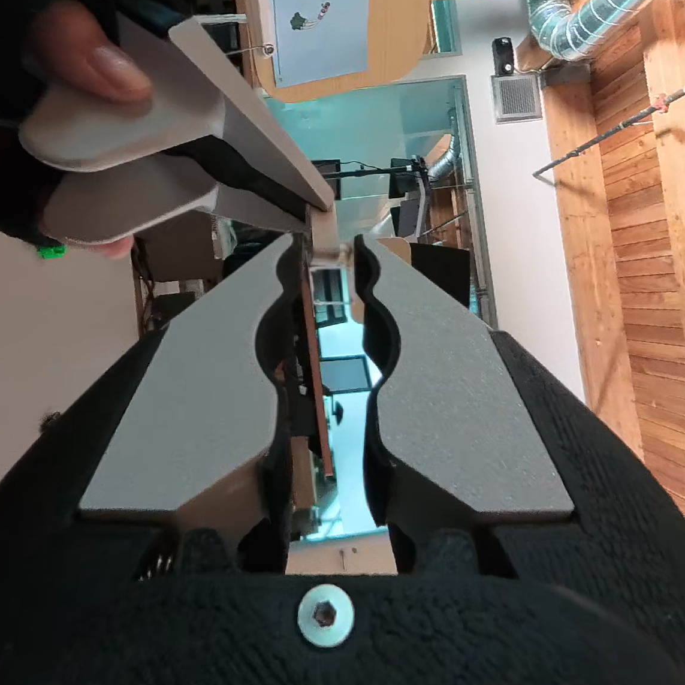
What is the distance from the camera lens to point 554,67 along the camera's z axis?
383.0cm

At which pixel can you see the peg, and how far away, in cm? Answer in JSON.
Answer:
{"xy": [325, 229], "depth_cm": 13.9}

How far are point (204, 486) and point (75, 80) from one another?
10.8cm

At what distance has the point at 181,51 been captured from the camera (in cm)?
11.9

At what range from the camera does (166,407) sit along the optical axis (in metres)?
0.081

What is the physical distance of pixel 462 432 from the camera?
7.8 cm

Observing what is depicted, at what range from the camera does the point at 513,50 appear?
12.301 ft

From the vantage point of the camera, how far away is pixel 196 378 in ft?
0.281

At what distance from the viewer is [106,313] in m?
0.423

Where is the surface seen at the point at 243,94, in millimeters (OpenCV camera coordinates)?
(-28, -70, 127)

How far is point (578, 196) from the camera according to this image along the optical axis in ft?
12.983

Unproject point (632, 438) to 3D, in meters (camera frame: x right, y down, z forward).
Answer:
(2.373, 0.746, 4.163)
